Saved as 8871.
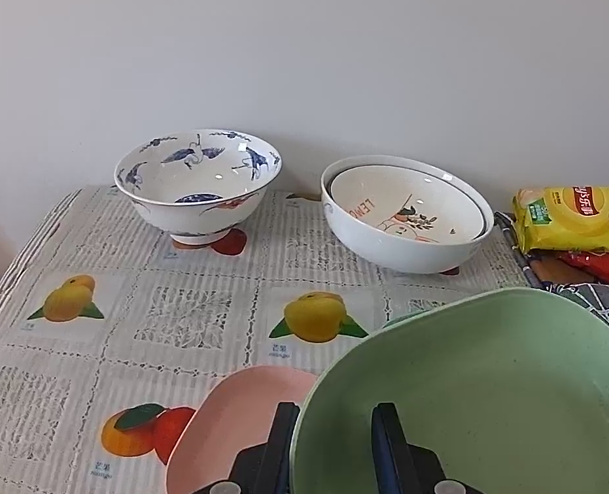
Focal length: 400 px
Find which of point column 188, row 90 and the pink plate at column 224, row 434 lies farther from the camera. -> Point column 188, row 90 is the farther one.
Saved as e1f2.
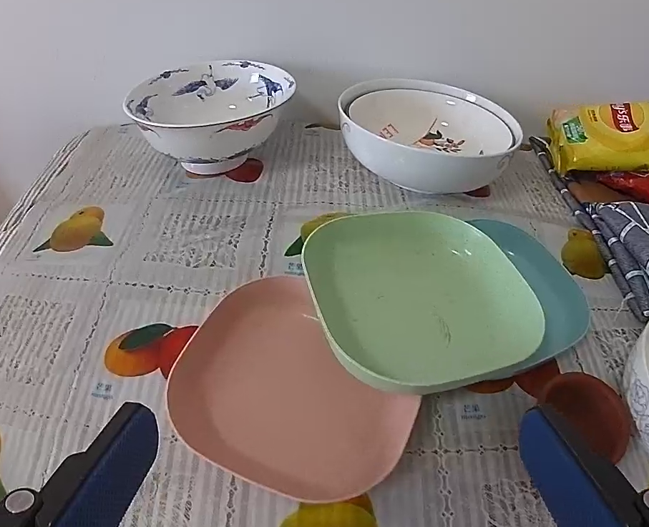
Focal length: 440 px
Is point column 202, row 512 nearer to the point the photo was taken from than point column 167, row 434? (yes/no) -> yes
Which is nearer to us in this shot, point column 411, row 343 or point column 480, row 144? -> That would be point column 411, row 343.
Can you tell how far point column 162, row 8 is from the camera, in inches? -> Approximately 17.7 in.
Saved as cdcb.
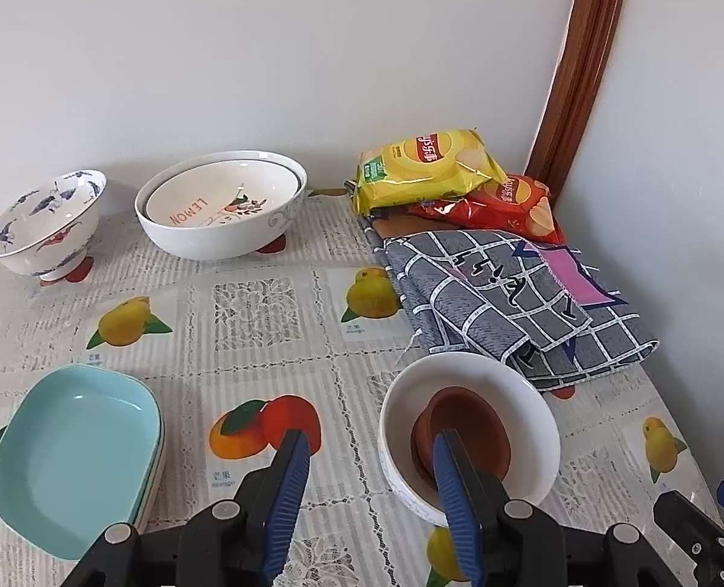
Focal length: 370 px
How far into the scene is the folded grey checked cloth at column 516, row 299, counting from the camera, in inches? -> Its depth is about 13.8 in.
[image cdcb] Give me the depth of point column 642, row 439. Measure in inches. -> Estimated at 10.7 in.
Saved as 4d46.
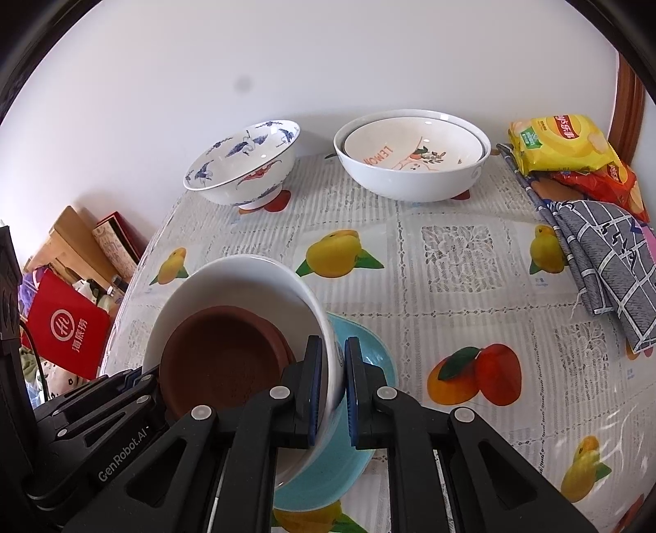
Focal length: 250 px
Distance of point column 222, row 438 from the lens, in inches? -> Maybe 2.5 in.
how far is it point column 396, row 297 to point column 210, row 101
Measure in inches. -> 17.1 in
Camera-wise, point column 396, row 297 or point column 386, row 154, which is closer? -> The nearer one is point column 396, row 297.
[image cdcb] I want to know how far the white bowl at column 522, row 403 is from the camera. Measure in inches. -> Around 9.3 in.
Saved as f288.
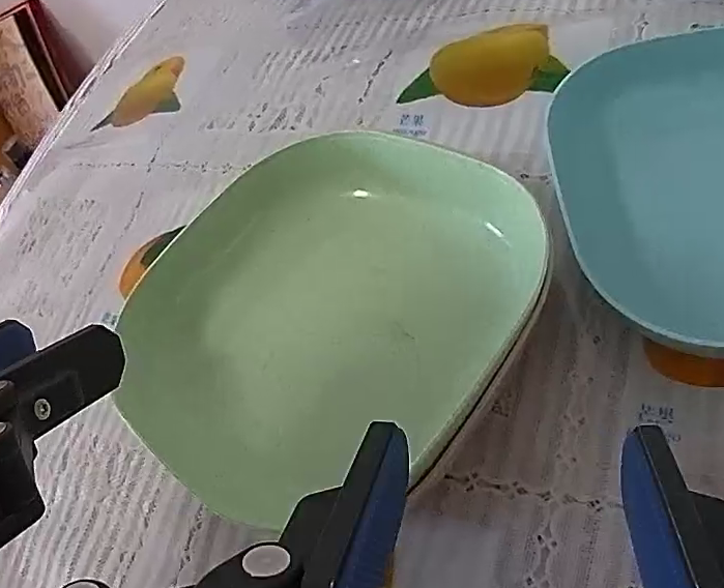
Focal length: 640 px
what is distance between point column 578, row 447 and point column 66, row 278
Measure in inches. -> Just about 11.0 in.
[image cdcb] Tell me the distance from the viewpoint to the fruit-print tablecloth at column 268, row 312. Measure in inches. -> Estimated at 13.3 in.
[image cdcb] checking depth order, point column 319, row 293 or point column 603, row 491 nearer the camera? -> That's point column 603, row 491.
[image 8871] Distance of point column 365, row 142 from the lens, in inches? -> Somewhere near 20.5 in.
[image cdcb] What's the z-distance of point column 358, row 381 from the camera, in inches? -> Approximately 11.6 in.
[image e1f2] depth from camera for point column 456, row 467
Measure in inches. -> Depth: 9.2 in.
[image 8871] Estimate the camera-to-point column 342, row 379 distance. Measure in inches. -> Looks like 4.5 in.
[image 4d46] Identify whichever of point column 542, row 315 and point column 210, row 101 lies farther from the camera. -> Point column 210, row 101 is deeper.
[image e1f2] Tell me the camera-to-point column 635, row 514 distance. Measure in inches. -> Close to 2.2 in.
